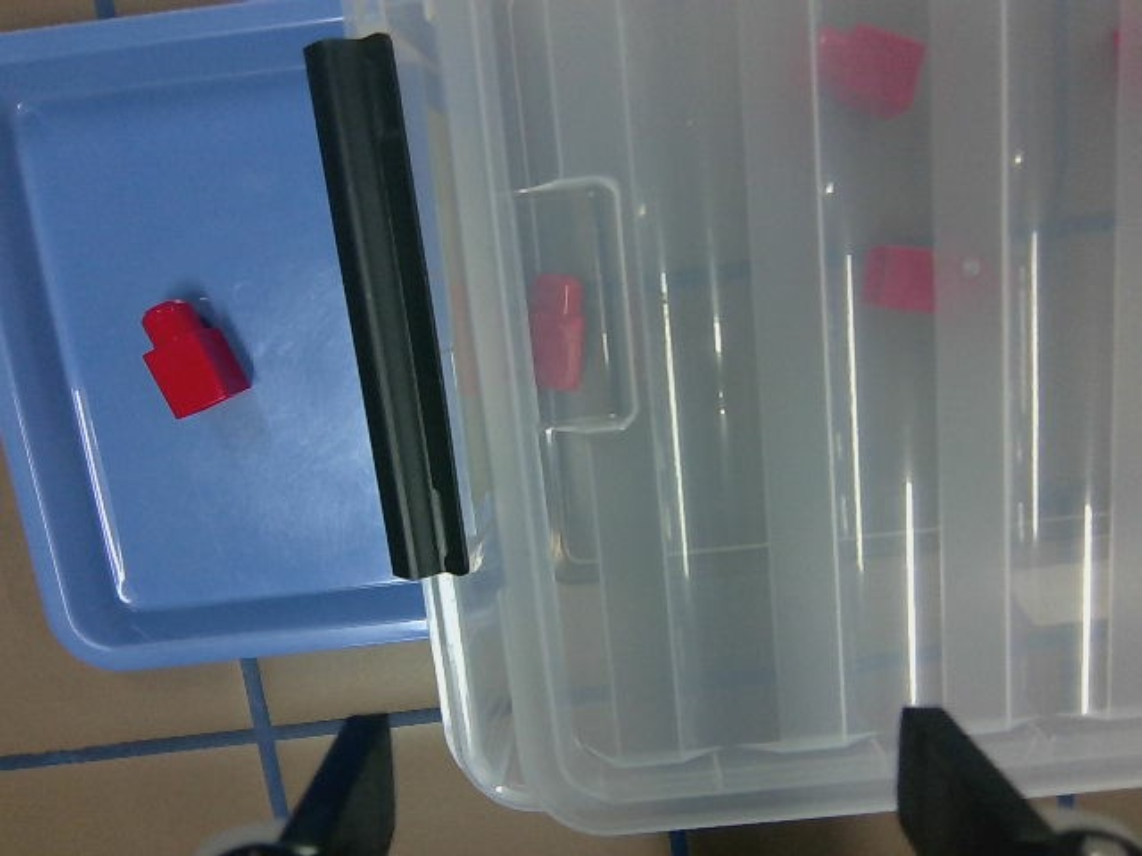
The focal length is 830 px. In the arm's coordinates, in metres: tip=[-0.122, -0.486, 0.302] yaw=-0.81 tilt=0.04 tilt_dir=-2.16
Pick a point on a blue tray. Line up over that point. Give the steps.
Blue tray: at (220, 534)
Where the gripper would land: (597, 454)
Error right in the image ≈ -0.212 m
Error up in the image ≈ -0.041 m
Image right, in the arm's axes = (cos(yaw), sin(yaw)) = (cos(-0.81), sin(-0.81)) = (0.689, -0.724)
Image up, in the arm's axes = (-sin(yaw), cos(yaw)) = (0.724, 0.689)
Move = error right × image right + error up × image up = -0.212 × (0.689, -0.724) + (-0.041) × (0.724, 0.689) = (-0.176, 0.125) m
New position = tip + move = (-0.122, -0.486) + (-0.176, 0.125) = (-0.298, -0.361) m
Distance to move = √((-0.176)² + 0.125²) = 0.216 m
Already lined up (within 0.02 m)? 0.216 ≥ 0.02, so no
